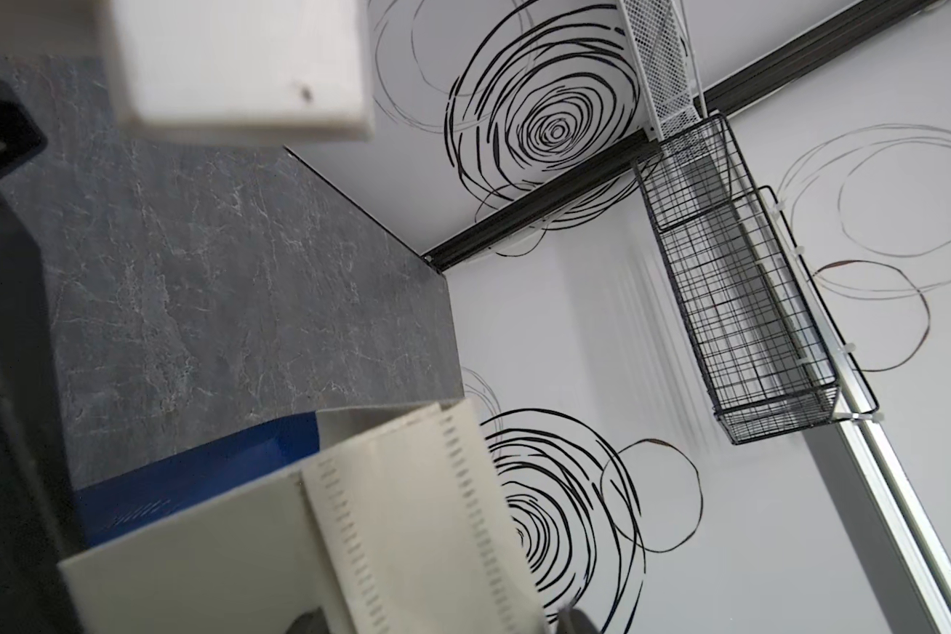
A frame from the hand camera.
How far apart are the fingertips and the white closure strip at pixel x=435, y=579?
1.7 centimeters
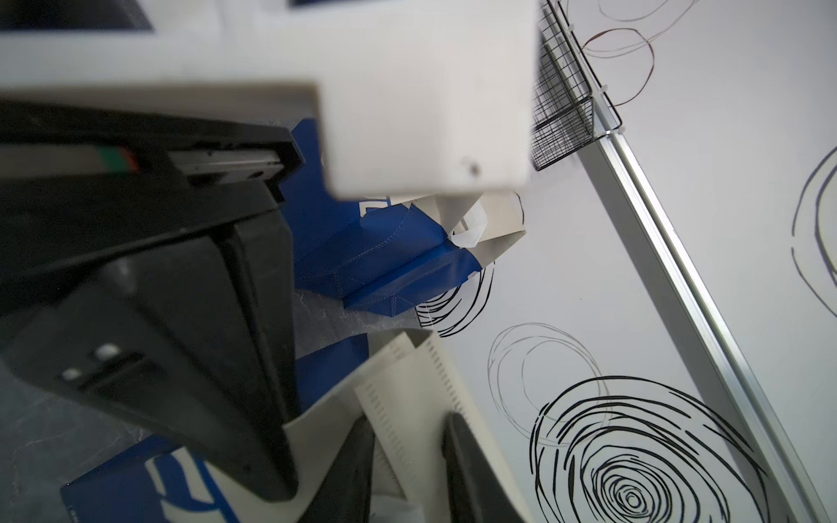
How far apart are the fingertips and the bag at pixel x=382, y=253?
24.2 centimeters
